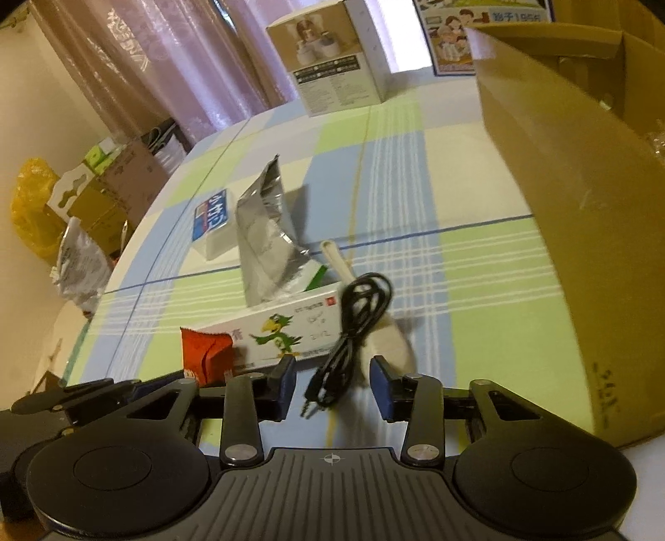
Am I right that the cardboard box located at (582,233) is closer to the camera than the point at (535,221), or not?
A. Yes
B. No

A.

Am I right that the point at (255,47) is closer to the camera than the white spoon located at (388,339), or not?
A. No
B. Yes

A.

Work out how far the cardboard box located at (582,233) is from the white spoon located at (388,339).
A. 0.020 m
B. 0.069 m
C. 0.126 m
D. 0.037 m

C.

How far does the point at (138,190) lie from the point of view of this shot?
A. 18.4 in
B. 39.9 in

B.

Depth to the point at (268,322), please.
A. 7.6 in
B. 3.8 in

A.

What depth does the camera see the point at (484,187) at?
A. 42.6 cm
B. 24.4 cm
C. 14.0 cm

B.

